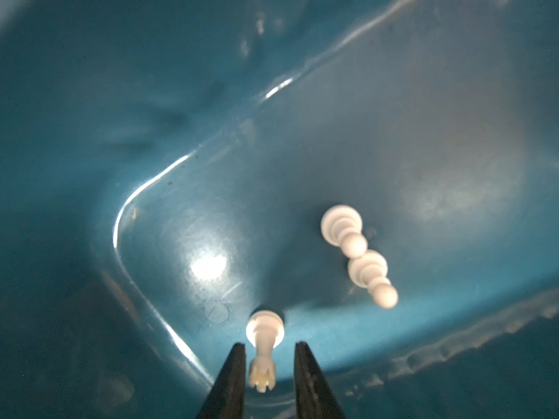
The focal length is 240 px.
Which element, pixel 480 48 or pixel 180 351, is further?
pixel 180 351

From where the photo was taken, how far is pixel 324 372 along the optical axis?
0.400ft

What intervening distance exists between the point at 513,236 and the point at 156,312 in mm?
160

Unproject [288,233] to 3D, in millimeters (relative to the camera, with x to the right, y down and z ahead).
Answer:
(3, 10, 99)

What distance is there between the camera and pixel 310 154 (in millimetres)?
90

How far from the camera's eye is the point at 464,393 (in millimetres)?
112

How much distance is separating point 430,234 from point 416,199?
0.017 meters

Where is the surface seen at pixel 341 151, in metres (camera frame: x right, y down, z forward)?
(0.023, -0.020, 0.090)

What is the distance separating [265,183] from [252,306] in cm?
5.6

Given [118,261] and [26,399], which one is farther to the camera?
[118,261]

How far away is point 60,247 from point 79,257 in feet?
0.034

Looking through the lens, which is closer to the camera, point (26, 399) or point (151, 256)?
point (26, 399)

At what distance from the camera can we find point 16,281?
0.218 feet

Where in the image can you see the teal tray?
(86, 108)

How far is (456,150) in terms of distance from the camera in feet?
0.298

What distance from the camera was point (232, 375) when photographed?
7.2 cm

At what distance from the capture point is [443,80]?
84 mm

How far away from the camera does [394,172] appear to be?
93 mm
